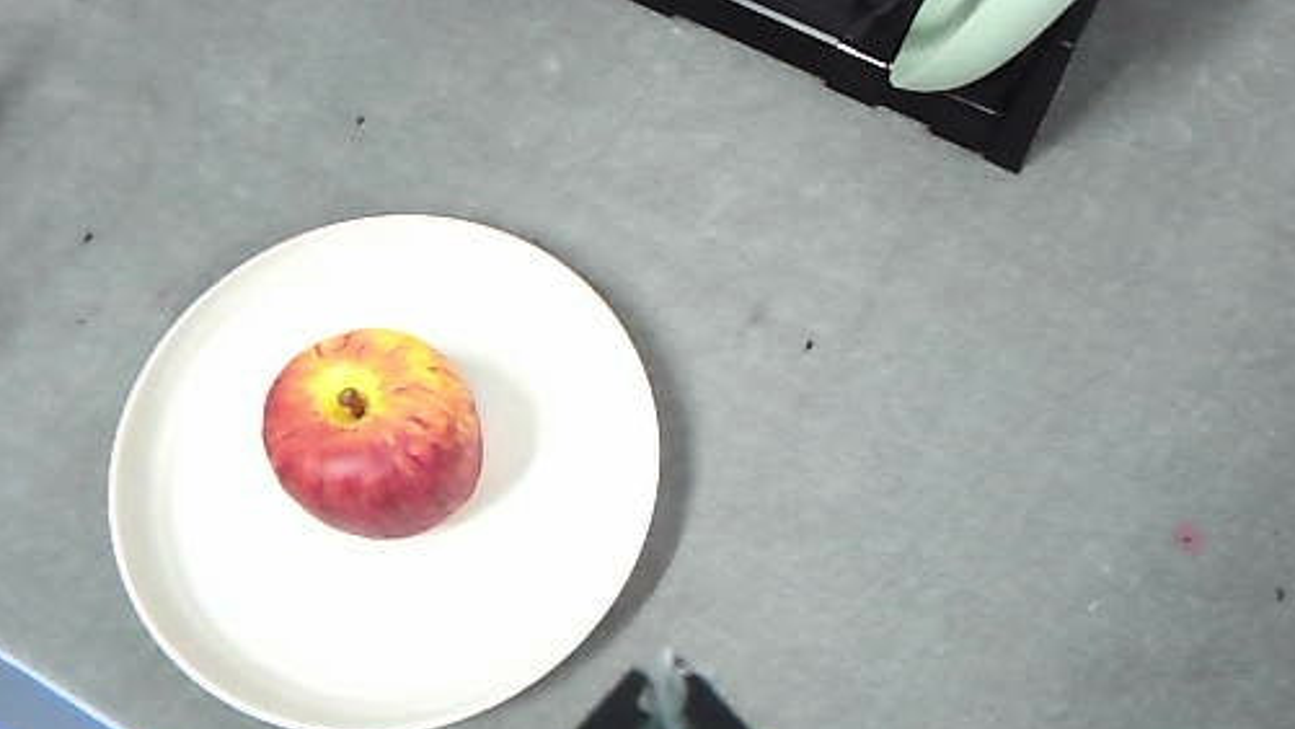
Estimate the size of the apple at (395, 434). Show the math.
Actual size ≈ 7.2 cm
Edge pixels: (264, 434), (482, 434)
Size in the image = 482 - 264 = 218 px
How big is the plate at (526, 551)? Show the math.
Actual size ≈ 20.1 cm
Edge pixels: (132, 602), (634, 351)
Size in the image = √((634 - 132)² + (602 - 351)²) = 561 px
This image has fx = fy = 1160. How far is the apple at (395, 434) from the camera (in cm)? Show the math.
Distance from the camera = focal length · actual size / size in the image = 1160 · 7.2 / 218 = 38.3 cm
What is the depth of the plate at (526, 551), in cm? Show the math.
Distance from the camera = focal length · actual size / size in the image = 1160 · 20.1 / 561 = 41.6 cm
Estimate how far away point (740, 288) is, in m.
0.475
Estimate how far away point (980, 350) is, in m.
0.463
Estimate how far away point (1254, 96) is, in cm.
49.6
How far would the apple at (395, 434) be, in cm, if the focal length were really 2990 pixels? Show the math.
Distance from the camera = focal length · actual size / size in the image = 2990 · 7.2 / 218 = 98.8 cm
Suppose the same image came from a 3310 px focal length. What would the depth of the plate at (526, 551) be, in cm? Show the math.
Distance from the camera = focal length · actual size / size in the image = 3310 · 20.1 / 561 = 118.6 cm
